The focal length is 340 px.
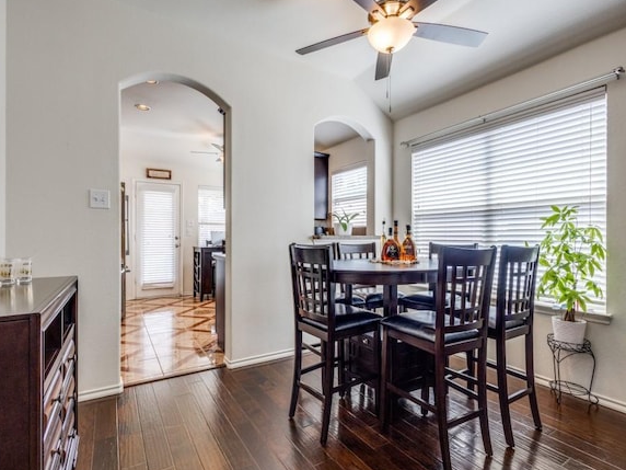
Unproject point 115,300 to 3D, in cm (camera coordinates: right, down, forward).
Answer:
(-136, 45, 237)

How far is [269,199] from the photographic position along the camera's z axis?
3.03 meters

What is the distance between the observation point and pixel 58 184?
221 centimetres

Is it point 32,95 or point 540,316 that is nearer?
point 32,95

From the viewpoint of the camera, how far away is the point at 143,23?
2481 mm

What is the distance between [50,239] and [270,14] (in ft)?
7.16

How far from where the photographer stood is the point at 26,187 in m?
2.13

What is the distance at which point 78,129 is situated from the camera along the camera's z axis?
2263mm

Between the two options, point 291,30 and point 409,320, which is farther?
point 291,30

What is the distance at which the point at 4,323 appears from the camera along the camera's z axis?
2.86ft

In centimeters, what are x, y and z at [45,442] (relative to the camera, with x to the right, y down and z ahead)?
(-79, 61, 101)

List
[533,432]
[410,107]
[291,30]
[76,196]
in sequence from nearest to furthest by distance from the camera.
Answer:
[533,432] < [76,196] < [291,30] < [410,107]

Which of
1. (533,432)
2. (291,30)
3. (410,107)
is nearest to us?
(533,432)

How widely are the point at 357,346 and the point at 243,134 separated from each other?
1.91 metres

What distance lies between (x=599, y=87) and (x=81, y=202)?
11.5 feet

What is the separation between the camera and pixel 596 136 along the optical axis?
92.0 inches

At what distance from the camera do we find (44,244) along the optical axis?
2.18 meters

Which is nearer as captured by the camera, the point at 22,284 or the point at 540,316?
the point at 22,284

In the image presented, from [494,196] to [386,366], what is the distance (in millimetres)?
1900

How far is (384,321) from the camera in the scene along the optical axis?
195cm

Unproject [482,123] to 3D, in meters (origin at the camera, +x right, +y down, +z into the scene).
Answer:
(1.48, -0.98, 3.04)

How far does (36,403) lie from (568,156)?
317 centimetres

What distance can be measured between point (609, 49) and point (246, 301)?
10.2 ft
